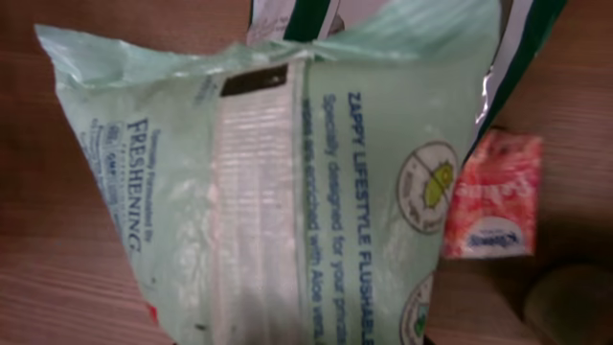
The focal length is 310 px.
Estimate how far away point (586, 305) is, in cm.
17.1
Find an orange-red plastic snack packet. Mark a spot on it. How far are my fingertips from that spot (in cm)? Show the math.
Where the fingertips would meet: at (303, 283), depth ≈ 9.5 cm
Orange-red plastic snack packet: at (490, 229), depth ≈ 17.9 cm
Forward = object depth - fingertip depth = 17.9 - 9.5 = 8.4 cm
Right of the fingertips ≈ 10.8 cm
Down from the fingertips ≈ -0.1 cm
Total distance = √(forward² + right² + down²) = √(8.4² + 10.8² + (-0.1)²) = 13.7 cm
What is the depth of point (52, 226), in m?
0.23
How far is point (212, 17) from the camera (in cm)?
19.3
